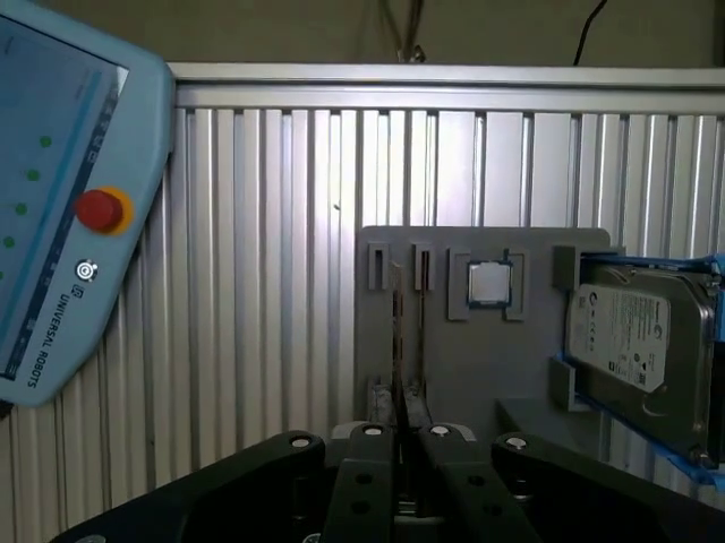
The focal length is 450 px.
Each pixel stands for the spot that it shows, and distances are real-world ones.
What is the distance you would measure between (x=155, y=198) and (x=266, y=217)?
0.309 feet

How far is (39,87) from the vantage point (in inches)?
13.16

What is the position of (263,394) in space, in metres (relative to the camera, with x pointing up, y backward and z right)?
(-0.101, -0.384, -0.086)

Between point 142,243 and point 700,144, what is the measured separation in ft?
1.550

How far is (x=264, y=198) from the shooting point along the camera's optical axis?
373 mm

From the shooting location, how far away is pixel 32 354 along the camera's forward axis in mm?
348

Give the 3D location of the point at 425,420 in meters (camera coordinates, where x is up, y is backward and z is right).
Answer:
(-0.041, -0.127, 0.018)

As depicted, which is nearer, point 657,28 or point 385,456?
point 385,456

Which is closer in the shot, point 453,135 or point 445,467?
point 445,467

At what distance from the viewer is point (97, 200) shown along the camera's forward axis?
320 millimetres

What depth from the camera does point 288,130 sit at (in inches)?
14.54

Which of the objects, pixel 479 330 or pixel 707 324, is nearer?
pixel 707 324

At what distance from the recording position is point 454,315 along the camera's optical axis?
0.361 meters

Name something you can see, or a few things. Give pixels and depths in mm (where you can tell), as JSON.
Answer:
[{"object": "teach pendant", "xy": [56, 192], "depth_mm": 341}, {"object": "ram", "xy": [398, 341]}]

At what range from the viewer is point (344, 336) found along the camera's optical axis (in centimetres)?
38.0

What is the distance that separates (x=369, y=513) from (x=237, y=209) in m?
0.330

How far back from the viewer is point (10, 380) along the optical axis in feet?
1.147

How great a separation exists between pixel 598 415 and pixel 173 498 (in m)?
0.387
